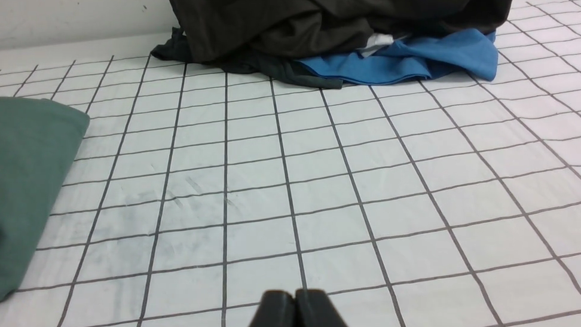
Measure how far point <64, 183> and point <281, 140> are from each other. (Unit: centimetres) Just the number. Answer: 18.3
need distance point <207, 50> to point <214, 322>
(Unit: centimetres) Just the number. Answer: 37.2
What distance separates point <64, 183> from the camera? (Unit: centimetres) Just the number. Answer: 43.8
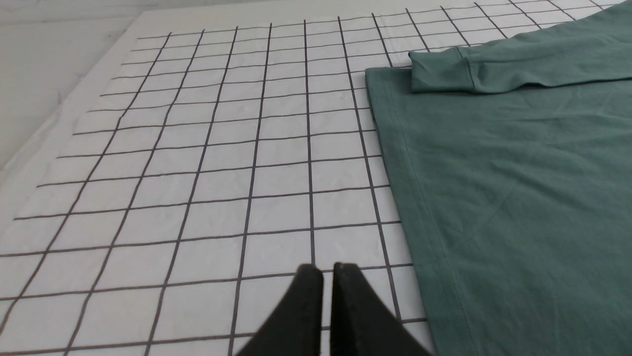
Measure how far point <119, 258> and point <7, 251> are from each other. (Unit: centimetres) Just the number. Answer: 8.8
need distance point <473, 333> to point <192, 93>
(Unit: centimetres) Just the number. Answer: 37.0
What distance separates point <7, 251> from the camera? (Unit: centimetres) Just the number. Answer: 31.9
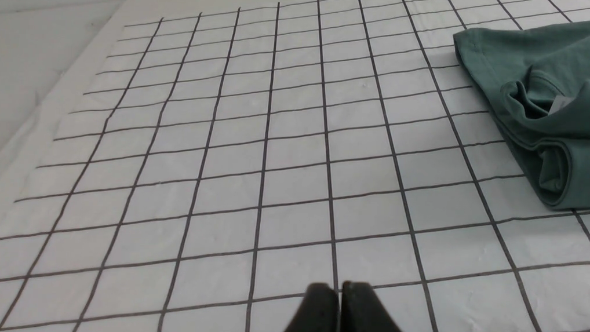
Measure how far point <57, 158> and point <267, 126> are from each other. (Unit: centimetres) Just the number. Answer: 17.1
need distance point <223, 145> to point <507, 299>
(Unit: centimetres) Just the number. Answer: 24.0
What distance separates point <267, 126> from the camera? (Unit: centimetres) Just the number. Answer: 42.7
